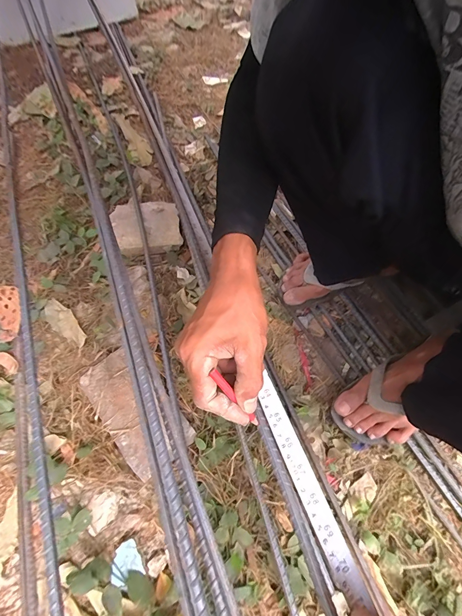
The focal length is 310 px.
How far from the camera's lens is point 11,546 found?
0.426 metres

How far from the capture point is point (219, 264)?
0.979 feet

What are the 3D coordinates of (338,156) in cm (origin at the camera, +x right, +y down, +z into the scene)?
(8.7, -12.3, 25.4)

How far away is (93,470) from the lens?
469 mm

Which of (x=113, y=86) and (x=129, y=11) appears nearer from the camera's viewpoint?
(x=113, y=86)

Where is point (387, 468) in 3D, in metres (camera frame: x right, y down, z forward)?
(0.236, 0.241, 0.474)

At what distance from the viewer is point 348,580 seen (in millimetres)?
248

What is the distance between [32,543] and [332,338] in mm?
553

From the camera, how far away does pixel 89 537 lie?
1.428 ft

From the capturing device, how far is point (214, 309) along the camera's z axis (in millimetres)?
272

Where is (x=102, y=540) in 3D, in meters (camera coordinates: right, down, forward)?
(-0.177, 0.320, 0.432)

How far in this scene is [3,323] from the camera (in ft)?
1.917

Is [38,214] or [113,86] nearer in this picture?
[38,214]

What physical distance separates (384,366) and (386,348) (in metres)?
0.081

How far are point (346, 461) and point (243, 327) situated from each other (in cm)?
33.9

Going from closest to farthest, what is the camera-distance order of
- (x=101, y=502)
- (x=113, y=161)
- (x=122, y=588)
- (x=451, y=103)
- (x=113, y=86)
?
(x=451, y=103) < (x=122, y=588) < (x=101, y=502) < (x=113, y=161) < (x=113, y=86)

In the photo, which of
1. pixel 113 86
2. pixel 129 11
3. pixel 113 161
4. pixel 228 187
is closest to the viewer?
pixel 228 187

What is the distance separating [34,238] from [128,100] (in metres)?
0.513

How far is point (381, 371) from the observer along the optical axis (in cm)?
48.0

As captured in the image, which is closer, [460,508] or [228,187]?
[228,187]

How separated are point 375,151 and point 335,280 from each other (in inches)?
12.74

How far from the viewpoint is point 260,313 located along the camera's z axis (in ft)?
0.931

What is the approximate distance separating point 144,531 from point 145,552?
0.024 metres
